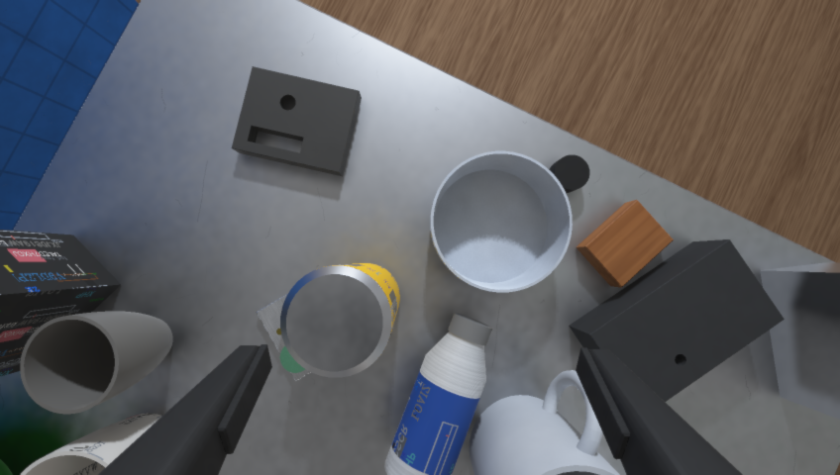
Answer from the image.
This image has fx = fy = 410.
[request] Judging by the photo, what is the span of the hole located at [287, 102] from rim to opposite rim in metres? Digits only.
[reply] 0.012
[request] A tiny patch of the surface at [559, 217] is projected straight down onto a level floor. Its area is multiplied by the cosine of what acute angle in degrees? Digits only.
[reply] 87
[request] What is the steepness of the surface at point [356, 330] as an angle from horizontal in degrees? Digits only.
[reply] 0
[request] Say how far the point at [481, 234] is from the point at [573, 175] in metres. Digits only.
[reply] 0.083
